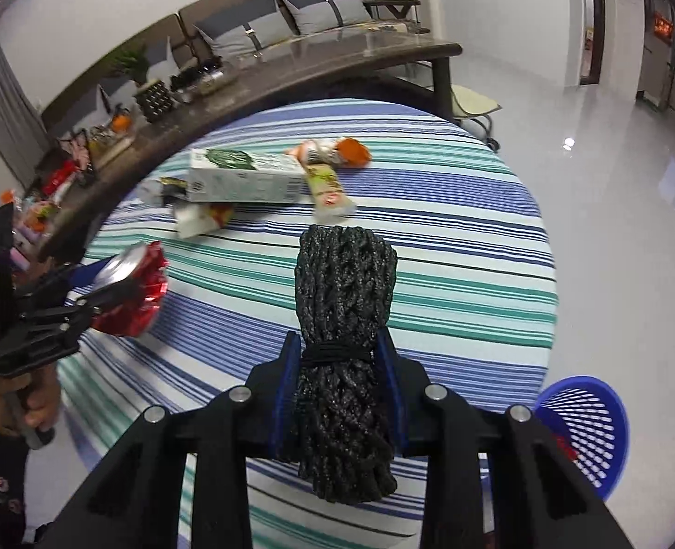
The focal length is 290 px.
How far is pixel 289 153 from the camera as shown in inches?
12.10

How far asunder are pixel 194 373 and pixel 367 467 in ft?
0.585

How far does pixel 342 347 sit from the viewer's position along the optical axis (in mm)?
109

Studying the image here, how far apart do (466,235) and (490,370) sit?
0.121 meters

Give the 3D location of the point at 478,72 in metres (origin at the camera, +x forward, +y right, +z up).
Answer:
(1.540, 1.058, 1.503)

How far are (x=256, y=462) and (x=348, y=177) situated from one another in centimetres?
29.0

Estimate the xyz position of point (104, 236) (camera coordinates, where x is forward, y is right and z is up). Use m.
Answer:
(0.378, -0.415, 0.067)

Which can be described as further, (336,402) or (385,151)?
(385,151)

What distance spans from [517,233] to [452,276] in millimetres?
85

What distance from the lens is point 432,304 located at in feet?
0.669

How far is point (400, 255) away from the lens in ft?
0.769

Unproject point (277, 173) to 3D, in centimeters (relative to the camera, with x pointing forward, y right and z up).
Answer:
(26.4, -5.9, 10.0)

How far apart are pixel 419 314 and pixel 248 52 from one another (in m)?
2.011

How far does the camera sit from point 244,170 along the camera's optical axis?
0.246m

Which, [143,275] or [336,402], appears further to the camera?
[143,275]

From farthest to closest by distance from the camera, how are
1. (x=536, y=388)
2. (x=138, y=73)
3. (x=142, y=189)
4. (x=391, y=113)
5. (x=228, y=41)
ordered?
(x=228, y=41) > (x=138, y=73) > (x=391, y=113) > (x=142, y=189) > (x=536, y=388)

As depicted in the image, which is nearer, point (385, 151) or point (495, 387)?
point (495, 387)

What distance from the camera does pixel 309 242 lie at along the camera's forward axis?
136mm

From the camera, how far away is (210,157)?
23.8 cm

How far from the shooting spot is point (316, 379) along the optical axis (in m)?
0.105

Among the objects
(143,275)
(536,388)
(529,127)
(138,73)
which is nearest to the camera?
(536,388)

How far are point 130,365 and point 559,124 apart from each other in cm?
192.9

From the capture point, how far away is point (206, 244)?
29.3cm
